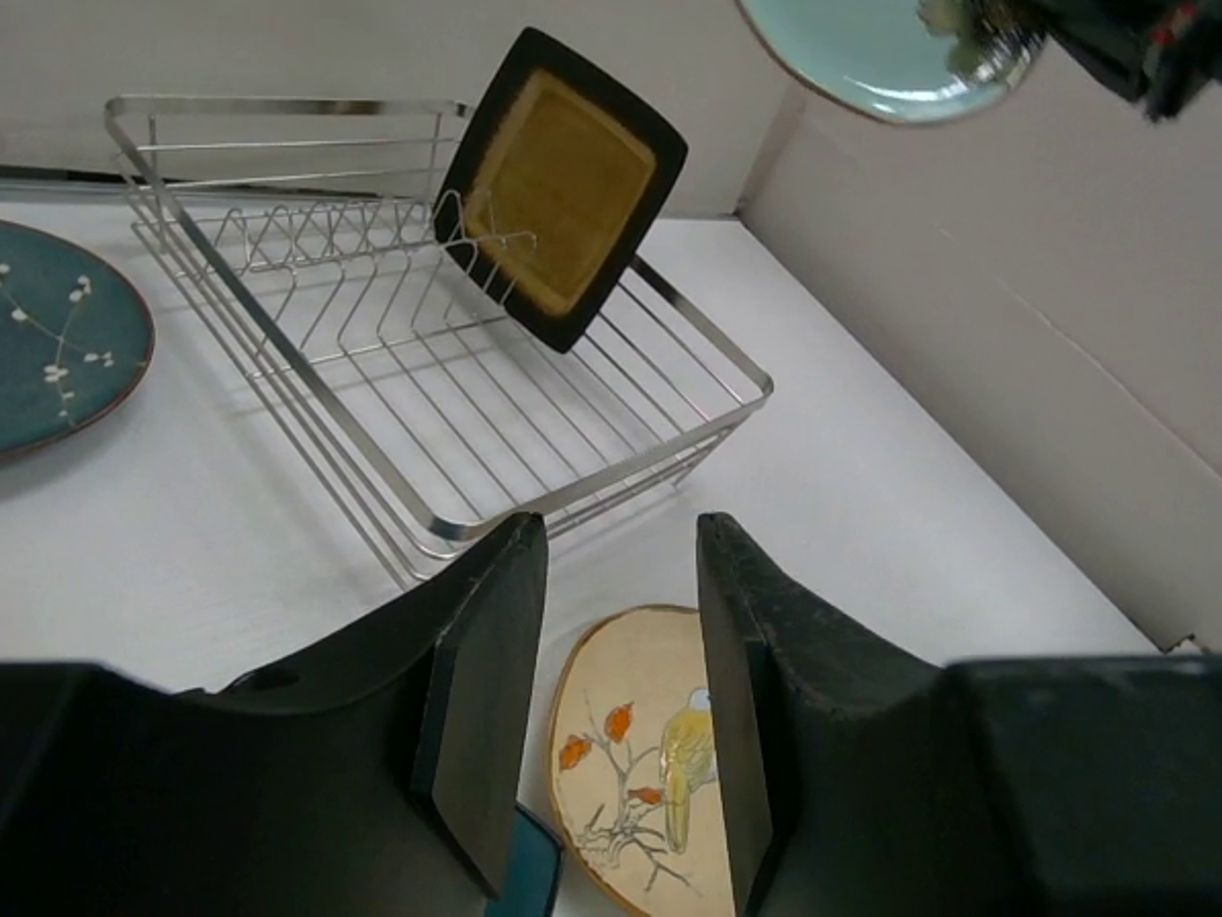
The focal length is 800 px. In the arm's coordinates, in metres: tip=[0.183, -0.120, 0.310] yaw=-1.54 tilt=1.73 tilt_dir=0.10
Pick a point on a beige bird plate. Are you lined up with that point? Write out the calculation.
Beige bird plate: pixel (631, 764)
Spot straight below the gripper: below the picture
Offset right in the picture ≈ 0.122 m
Offset up in the picture ≈ 0.115 m
Picture right, in the arm's axes = (cos(yaw), sin(yaw)) = (cos(-1.54), sin(-1.54)) = (0.031, -1.000)
Picture up, in the arm's axes = (-sin(yaw), cos(yaw)) = (1.000, 0.031)
Move = offset right * picture right + offset up * picture up = 0.122 * (0.031, -1.000) + 0.115 * (1.000, 0.031) = (0.119, -0.118) m
Target = tip + move = (0.183, -0.120) + (0.119, -0.118) = (0.302, -0.238) m
Length of the move = sqrt(0.119^2 + (-0.118)^2) = 0.168 m
Lined up (within 0.02 m)? 0.168 >= 0.02, so no
